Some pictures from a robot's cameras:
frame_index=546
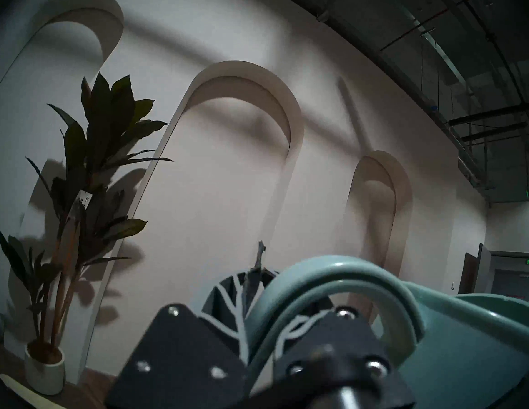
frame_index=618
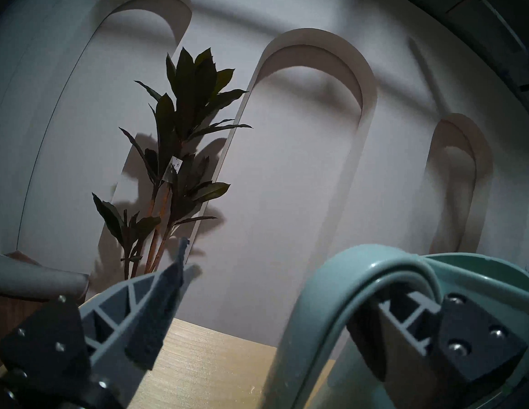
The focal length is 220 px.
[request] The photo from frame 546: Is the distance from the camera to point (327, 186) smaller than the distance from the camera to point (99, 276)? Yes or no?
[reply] No
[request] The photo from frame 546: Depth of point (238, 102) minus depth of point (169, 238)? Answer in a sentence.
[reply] From the viewpoint, point (238, 102) is farther than point (169, 238) by approximately 24 centimetres.
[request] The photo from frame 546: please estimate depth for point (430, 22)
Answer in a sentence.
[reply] The distance from the camera to point (430, 22) is 268 centimetres.
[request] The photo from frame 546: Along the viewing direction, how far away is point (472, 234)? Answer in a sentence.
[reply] The z-distance from the camera to point (472, 234) is 311 centimetres.
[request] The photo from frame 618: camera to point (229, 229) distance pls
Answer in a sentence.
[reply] The distance between the lens and point (229, 229) is 146 centimetres.
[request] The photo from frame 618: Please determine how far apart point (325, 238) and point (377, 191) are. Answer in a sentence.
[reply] The segment joining point (325, 238) and point (377, 191) has a length of 46 centimetres.
